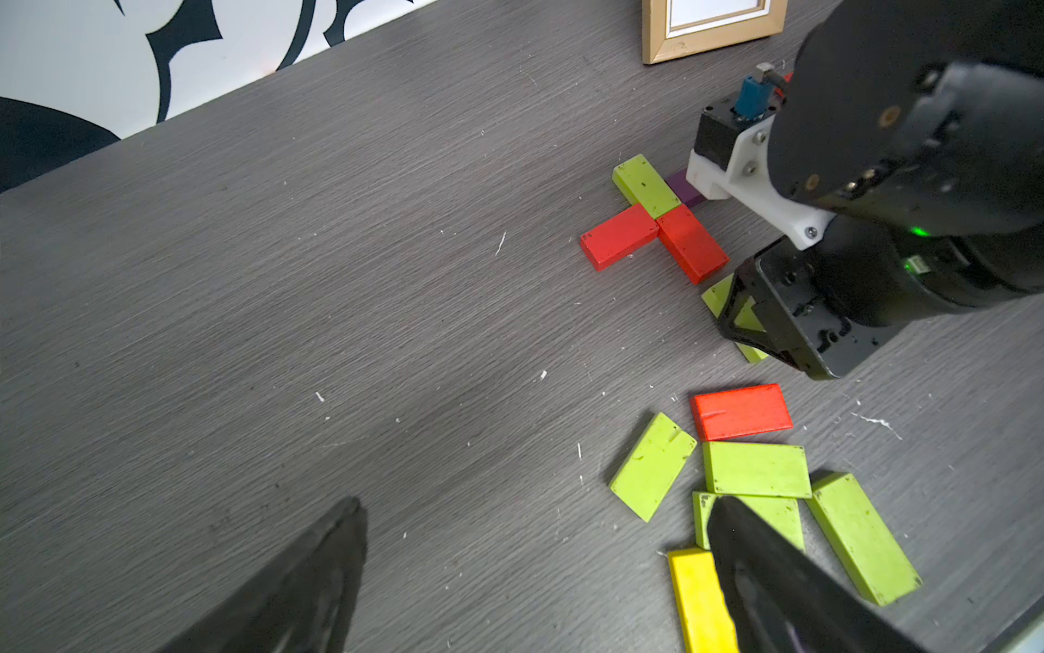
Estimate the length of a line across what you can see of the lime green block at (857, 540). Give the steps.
Real size: about 3.3 cm
Endpoints: (836, 554), (885, 524)
Size in the image = sqrt((885 - 836)^2 + (554 - 524)^2) = 57 px
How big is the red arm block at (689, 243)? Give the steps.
Real size: about 5.9 cm
Endpoints: (666, 213), (713, 273)
Size in the image = sqrt((713 - 666)^2 + (273 - 213)^2) = 76 px
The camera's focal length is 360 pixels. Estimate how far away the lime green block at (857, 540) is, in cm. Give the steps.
Depth = focal length * real size / size in the image = 360 * 3.3 / 57 = 20.8 cm
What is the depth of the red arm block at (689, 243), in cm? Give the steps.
Depth = focal length * real size / size in the image = 360 * 5.9 / 76 = 27.9 cm
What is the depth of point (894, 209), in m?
0.10
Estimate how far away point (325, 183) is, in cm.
36.6
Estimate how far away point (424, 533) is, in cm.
24.8
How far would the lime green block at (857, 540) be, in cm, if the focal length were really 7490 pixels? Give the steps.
Depth = focal length * real size / size in the image = 7490 * 3.3 / 57 = 433.6 cm
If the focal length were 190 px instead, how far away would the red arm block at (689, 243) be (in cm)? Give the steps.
Depth = focal length * real size / size in the image = 190 * 5.9 / 76 = 14.8 cm
